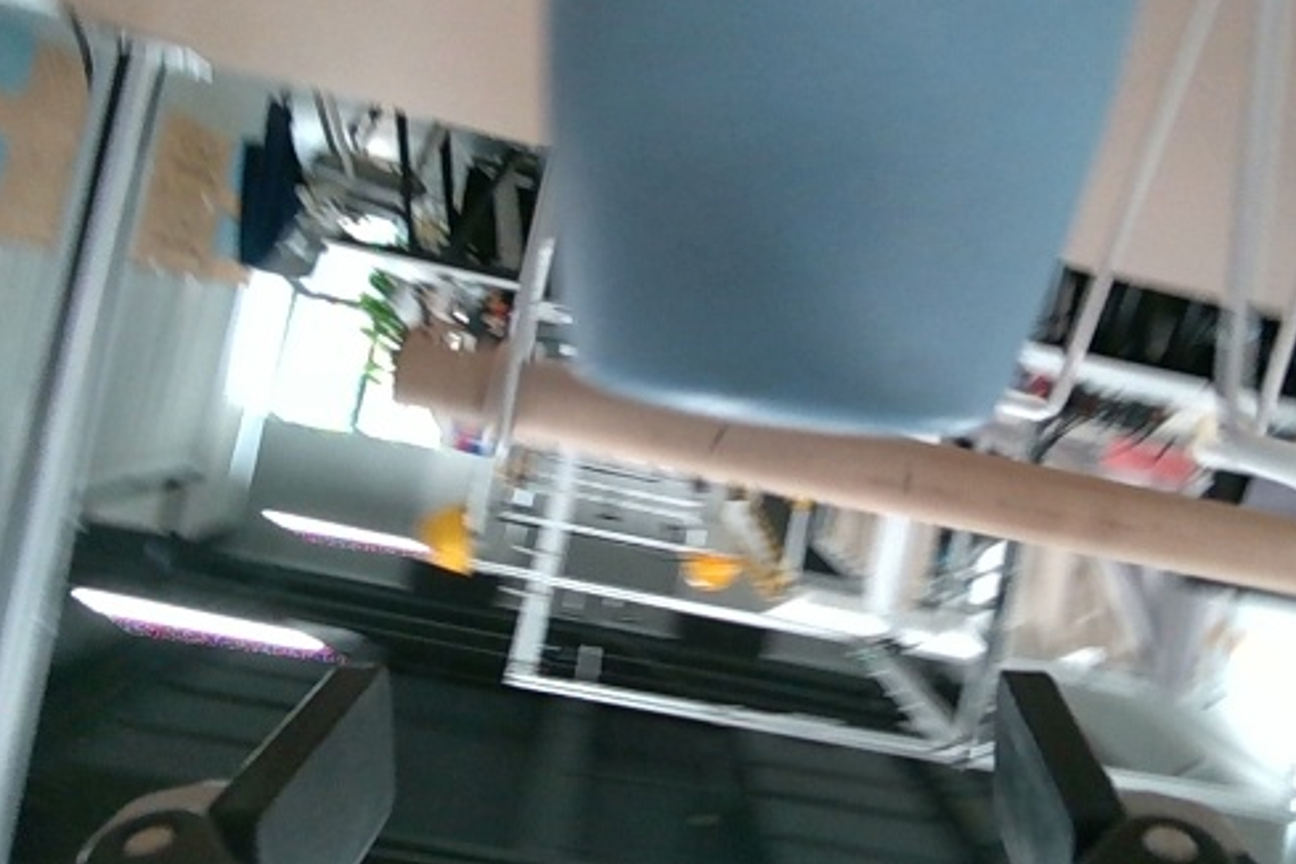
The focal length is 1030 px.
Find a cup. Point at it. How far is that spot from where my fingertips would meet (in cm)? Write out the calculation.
Where the fingertips would meet: at (693, 731), depth ≈ 16.4 cm
Cup: at (844, 41), depth ≈ 11.8 cm
Forward = object depth - fingertip depth = 11.8 - 16.4 = -4.6 cm
Right of the fingertips ≈ 2.0 cm
Down from the fingertips ≈ -9.7 cm
Straight-line distance = √(forward² + right² + down²) = √((-4.6)² + 2.0² + (-9.7)²) = 10.9 cm
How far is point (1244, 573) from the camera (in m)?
0.179
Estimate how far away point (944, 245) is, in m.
0.126
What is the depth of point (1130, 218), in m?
0.686
